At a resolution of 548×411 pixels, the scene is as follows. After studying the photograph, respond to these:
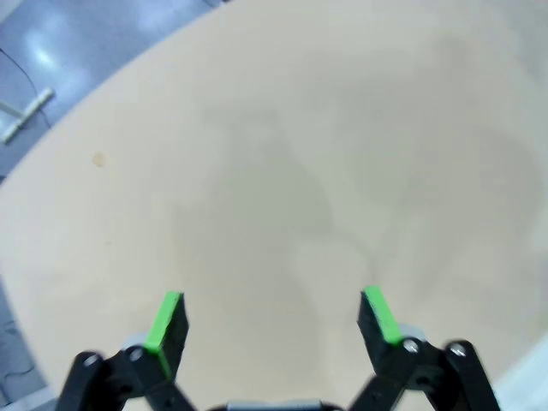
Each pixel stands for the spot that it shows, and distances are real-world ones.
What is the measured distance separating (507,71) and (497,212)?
0.200m

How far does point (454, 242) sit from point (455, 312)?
0.076 metres

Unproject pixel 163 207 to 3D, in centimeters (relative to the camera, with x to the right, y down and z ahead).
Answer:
(-11.9, -0.5, 32.2)

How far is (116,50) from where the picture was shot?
140.0 centimetres

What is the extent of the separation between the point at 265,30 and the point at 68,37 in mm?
1969

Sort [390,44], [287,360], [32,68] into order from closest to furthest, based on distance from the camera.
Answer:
[287,360]
[390,44]
[32,68]

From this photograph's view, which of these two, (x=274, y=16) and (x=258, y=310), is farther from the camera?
(x=274, y=16)

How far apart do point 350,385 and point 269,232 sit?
0.184 meters

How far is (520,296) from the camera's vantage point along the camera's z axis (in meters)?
0.273

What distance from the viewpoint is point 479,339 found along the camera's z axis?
0.274 meters

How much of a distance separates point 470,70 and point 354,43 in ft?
0.506

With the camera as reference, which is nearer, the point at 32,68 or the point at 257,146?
the point at 257,146

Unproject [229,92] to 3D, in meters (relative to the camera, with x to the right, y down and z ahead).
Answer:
(-0.049, -0.134, 0.328)

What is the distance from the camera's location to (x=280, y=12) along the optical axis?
0.336 m

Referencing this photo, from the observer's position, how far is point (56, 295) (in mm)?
325

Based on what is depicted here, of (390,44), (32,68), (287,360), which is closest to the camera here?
(287,360)

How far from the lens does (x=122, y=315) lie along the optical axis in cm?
31.4

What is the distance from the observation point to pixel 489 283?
0.918ft

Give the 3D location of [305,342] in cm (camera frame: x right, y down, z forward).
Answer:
(3.2, 13.1, 29.4)

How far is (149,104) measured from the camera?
1.107ft

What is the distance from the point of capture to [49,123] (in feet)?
4.563

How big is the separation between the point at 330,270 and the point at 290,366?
0.358ft

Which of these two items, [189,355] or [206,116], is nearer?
[189,355]
